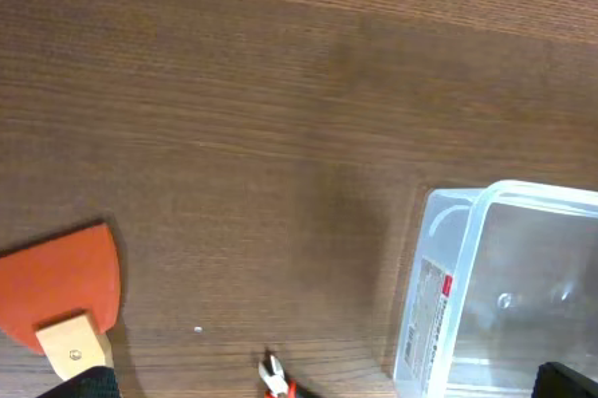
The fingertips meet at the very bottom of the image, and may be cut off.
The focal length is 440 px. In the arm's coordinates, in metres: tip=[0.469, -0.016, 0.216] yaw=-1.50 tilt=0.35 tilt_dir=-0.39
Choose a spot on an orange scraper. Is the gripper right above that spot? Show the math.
Orange scraper: pixel (43, 291)
Spot straight below the gripper: (276, 236)
Error right in the image ≈ -0.157 m
Error up in the image ≈ -0.035 m
Image right, in the arm's axes = (cos(yaw), sin(yaw)) = (cos(-1.50), sin(-1.50)) = (0.071, -0.997)
Image up, in the arm's axes = (-sin(yaw), cos(yaw)) = (0.997, 0.071)
Move = error right × image right + error up × image up = -0.157 × (0.071, -0.997) + (-0.035) × (0.997, 0.071) = (-0.046, 0.154) m
Goal = tip + move = (0.469, -0.016) + (-0.046, 0.154) = (0.423, 0.138) m
Length of the move = √((-0.046)² + 0.154²) = 0.161 m
Lined up (within 0.02 m)? 0.161 ≥ 0.02, so no
